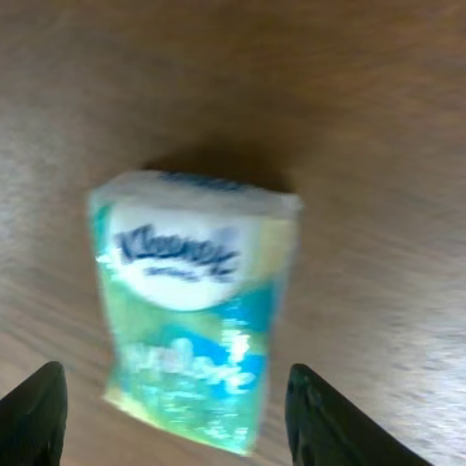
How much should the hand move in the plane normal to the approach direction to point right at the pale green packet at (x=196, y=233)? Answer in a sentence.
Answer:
To center the pale green packet at (x=196, y=233) on the tool axis, the gripper moves 0.5 centimeters right and 3.1 centimeters up.
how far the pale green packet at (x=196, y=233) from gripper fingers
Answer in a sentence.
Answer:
From the fingertips, the distance to the pale green packet at (x=196, y=233) comes to 3.5 centimeters.
